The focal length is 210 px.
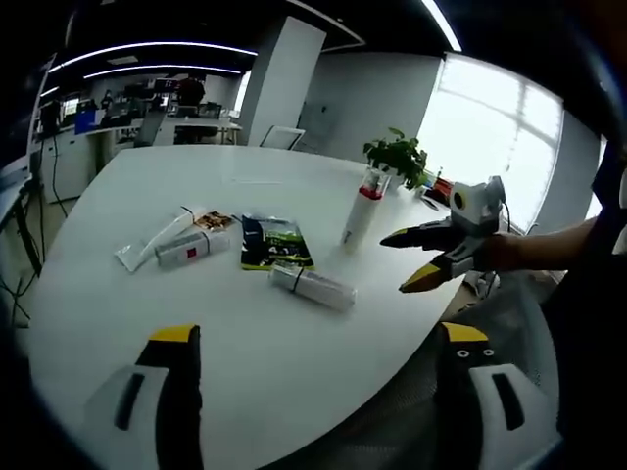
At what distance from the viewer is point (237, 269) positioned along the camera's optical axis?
28.5 centimetres

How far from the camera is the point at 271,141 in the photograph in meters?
1.261

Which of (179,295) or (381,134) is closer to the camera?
(179,295)

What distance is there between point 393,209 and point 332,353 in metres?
0.672

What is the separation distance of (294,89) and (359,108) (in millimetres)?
1019

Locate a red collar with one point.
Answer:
(361, 212)

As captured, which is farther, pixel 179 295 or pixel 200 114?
pixel 200 114

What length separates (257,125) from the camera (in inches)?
99.51

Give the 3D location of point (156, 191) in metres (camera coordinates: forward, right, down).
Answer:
(0.395, -0.405, -0.108)

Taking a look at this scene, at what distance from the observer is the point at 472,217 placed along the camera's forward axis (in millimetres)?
210

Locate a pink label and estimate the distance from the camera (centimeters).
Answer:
(190, 253), 25.8 centimeters

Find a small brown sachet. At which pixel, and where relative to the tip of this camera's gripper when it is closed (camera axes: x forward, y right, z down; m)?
[213, 221], offset (0.238, -0.199, -0.075)

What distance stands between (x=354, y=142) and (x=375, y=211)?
290.3 centimetres

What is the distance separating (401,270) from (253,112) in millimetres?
2873

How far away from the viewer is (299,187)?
0.659m

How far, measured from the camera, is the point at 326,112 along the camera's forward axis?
123.99 inches

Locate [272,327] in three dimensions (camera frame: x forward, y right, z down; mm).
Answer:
(223, -53, 110)

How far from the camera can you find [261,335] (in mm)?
209

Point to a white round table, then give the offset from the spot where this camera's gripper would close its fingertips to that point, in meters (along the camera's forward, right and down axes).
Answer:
[246, 322], offset (0.092, -0.081, 0.053)

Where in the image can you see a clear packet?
(156, 240)

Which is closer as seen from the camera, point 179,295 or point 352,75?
point 179,295

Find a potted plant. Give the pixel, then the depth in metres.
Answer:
[396,156], 0.967 metres

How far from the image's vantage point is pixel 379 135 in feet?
8.480
